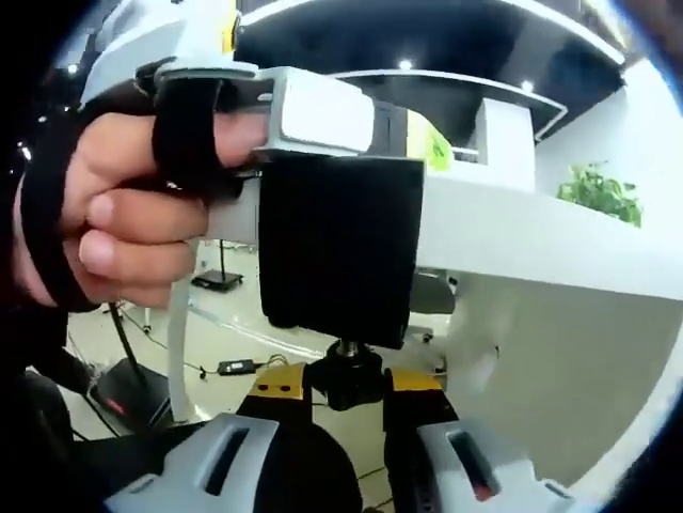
Query: What distance separates the desk leg located at (x=181, y=342) from the white desk located at (x=534, y=235) in centimeters? A rough figure will do. Number only.
Result: 77
Query: Say whether the white desk located at (x=534, y=235) sits closer to the lens than the desk leg located at (x=181, y=342) does. Reply YES or NO.
Result: YES.
Query: Between the black clamp fixture located at (x=336, y=245) and the spot at (x=318, y=340), what's the distance in centimeters? A rough figure will do. Number only.
Result: 132
Query: From where this photo was taken, how far away is the black clamp fixture located at (x=336, y=245) in centimeters? A rough figure will do. Number only.
Result: 6
Query: How much distance separates the camera from the spot at (x=318, y=340) in centimeters? A rough figure will do. Number only.
Result: 127
Query: please estimate depth for the spot at (x=354, y=356)
Answer in centimeters. A rough figure will do. Number only.
Result: 10
Query: Taking 200 cm as the threshold, is the spot at (x=201, y=332) beyond it from the camera? Reply YES or NO.
Result: NO.
Query: How far away does the spot at (x=359, y=125) sit from the point where this was shot in centimeters? A rough figure will do. Number only.
Result: 6
